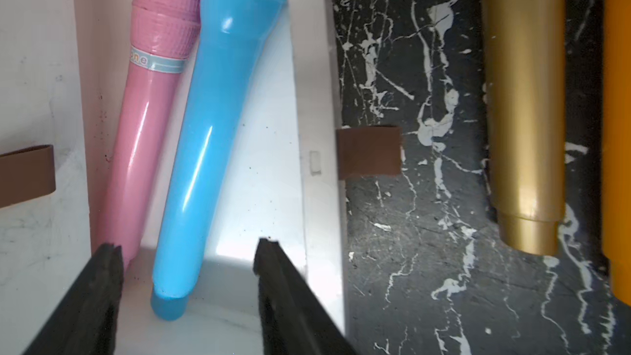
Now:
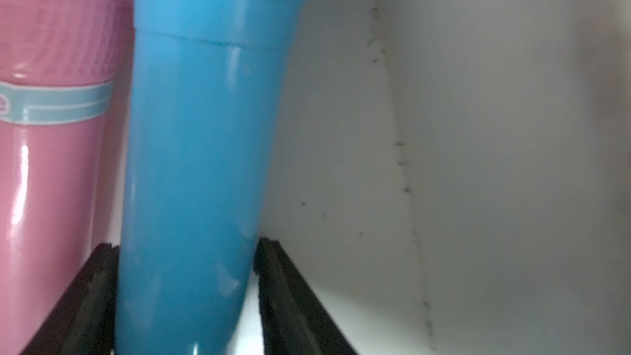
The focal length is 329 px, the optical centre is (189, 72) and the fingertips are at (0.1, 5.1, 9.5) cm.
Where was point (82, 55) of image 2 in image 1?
[177, 46]
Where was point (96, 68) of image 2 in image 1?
[181, 52]
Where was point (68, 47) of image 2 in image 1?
[172, 43]
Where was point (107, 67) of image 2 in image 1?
[184, 52]
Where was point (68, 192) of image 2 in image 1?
[163, 103]
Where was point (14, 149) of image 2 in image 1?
[146, 79]
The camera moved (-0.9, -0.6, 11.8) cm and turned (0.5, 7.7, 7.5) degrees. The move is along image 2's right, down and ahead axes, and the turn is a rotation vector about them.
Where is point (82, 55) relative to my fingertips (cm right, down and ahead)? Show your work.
In image 1: (177, 46)
Lens distortion: small
With the camera's turn undone = (177, 46) rotated by (-0.5, -7.7, -7.5) degrees = (129, 53)
Shift in x = 129 − 82 = 47 px
Pixels from centre = 129 − 189 = -60 px
Depth = (focal length × move right − pixels from centre × move ahead) ÷ shift = (329 × (-0.9) − (-60) × 11.8) ÷ 47 = (-296.1 − (-708)) ÷ 47 = 411.9 ÷ 47 = 8.8 cm
Right of the camera = (x − centre x) × depth ÷ focal length = (82 − 189) × 8.8 ÷ 329 = -2.9 cm
Down from the camera = (y − centre y) × depth ÷ focal length = (55 − 72) × 8.8 ÷ 329 = -0.5 cm
Offset = (right, down, depth) − fingertips = (-2.9, -0.5, 8.8) − (0.1, 5.1, 9.5) = (-3.0, -5.6, -0.7) cm
Would the fingertips close on that exact spot? no
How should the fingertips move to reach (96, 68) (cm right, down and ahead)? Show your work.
In image 1: (181, 52)
Lens distortion: small
With the camera's turn undone = (181, 52) rotated by (-0.5, -7.7, -7.5) degrees = (134, 59)
Shift in x = 134 − 96 = 38 px
Pixels from centre = 134 − 189 = -55 px
Depth = (focal length × move right − pixels from centre × move ahead) ÷ shift = (329 × (-0.9) − (-55) × 11.8) ÷ 38 = (-296.1 − (-649)) ÷ 38 = 352.9 ÷ 38 = 9.3 cm
Right of the camera = (x − centre x) × depth ÷ focal length = (96 − 189) × 9.3 ÷ 329 = -2.6 cm
Down from the camera = (y − centre y) × depth ÷ focal length = (68 − 72) × 9.3 ÷ 329 = -0.1 cm
Offset = (right, down, depth) − fingertips = (-2.6, -0.1, 9.3) − (0.1, 5.1, 9.5) = (-2.7, -5.2, -0.2) cm
Would the fingertips close on that exact spot? no
